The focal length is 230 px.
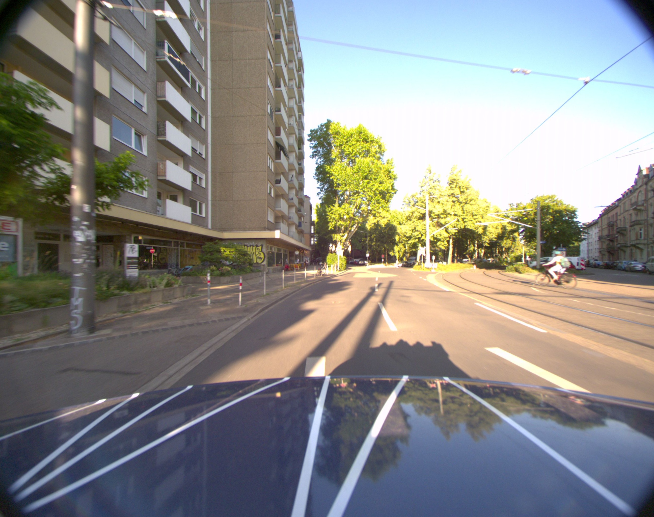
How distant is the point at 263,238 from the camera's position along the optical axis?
2187 cm

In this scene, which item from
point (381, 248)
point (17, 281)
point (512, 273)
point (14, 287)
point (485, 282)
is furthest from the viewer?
point (381, 248)

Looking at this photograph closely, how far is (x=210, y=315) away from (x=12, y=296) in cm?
370

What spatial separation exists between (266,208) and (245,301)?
1553 centimetres

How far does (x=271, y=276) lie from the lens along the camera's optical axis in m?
20.1

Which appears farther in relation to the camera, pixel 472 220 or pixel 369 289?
pixel 472 220

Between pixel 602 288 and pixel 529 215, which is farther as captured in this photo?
pixel 529 215

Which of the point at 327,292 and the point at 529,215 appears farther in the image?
the point at 529,215

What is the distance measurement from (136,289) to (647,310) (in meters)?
15.5

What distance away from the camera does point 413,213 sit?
3980cm

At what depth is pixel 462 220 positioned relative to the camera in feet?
119

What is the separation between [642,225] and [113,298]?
257 feet

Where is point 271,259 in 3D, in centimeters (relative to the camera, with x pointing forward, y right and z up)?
(4877, -1213, 34)

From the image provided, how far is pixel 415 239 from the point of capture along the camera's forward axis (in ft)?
117

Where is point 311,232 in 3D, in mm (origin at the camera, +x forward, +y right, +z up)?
(65007, -4781, 8196)

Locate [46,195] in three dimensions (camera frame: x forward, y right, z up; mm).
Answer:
(6533, -8016, 1855)

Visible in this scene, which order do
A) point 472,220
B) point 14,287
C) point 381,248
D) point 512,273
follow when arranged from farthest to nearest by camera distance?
point 381,248 > point 472,220 > point 512,273 > point 14,287

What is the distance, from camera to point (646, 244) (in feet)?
144

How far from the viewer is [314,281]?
54.4 feet

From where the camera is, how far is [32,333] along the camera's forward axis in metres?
4.37

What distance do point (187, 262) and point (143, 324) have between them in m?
19.3

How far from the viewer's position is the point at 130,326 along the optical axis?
5.42m

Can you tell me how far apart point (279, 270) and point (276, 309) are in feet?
65.2
